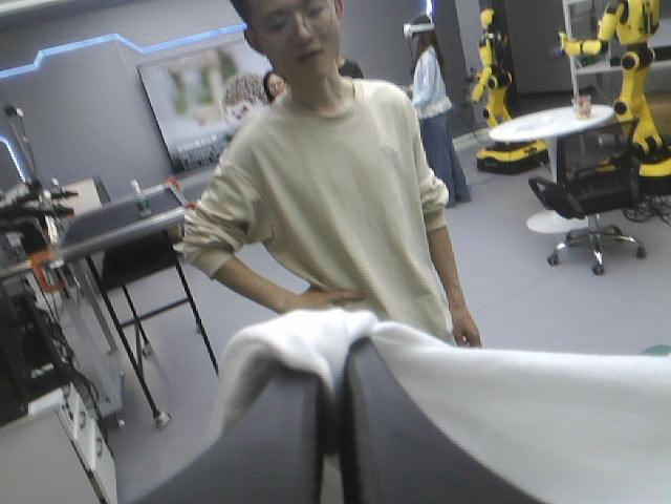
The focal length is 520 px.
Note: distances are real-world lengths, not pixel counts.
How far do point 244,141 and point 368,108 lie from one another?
289 mm

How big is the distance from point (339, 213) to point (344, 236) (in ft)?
0.17

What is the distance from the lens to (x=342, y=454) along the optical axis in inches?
4.05

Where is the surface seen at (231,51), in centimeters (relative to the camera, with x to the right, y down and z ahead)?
(-115.8, -201.2, 601.4)

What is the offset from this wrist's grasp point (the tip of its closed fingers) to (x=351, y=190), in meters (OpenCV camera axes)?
(0.043, -0.111, 1.031)

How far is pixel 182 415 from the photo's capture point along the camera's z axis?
298.4 cm

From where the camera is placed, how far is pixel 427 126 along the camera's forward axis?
4684 millimetres

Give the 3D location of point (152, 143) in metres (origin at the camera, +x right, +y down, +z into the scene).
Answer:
(-2.045, -0.948, 5.951)

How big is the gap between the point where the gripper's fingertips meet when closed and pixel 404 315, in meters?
1.10

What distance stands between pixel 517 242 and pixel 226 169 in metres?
3.20

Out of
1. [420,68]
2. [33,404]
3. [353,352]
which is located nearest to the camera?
[353,352]

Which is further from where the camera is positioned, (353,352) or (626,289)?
(626,289)

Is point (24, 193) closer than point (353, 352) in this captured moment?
No

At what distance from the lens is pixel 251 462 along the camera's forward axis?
67mm

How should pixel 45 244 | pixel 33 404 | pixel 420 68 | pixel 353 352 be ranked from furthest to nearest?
pixel 420 68 → pixel 45 244 → pixel 33 404 → pixel 353 352

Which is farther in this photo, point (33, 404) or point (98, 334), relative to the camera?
point (98, 334)

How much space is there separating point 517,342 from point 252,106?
440.3cm

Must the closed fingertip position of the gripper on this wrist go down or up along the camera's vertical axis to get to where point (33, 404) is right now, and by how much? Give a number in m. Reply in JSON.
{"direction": "down", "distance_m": 0.719}

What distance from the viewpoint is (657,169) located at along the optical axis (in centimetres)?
335.7

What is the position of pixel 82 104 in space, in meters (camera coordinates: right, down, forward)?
(-2.731, -1.335, 5.735)

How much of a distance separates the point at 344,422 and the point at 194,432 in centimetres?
299.8

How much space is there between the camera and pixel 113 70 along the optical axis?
577.3 centimetres

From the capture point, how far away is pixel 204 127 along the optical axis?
607.9 cm

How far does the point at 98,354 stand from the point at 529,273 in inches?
107.38

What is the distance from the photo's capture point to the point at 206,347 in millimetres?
3671

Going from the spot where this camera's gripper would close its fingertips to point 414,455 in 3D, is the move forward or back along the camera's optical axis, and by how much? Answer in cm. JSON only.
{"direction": "back", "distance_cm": 5.1}

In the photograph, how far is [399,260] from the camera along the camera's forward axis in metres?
1.18
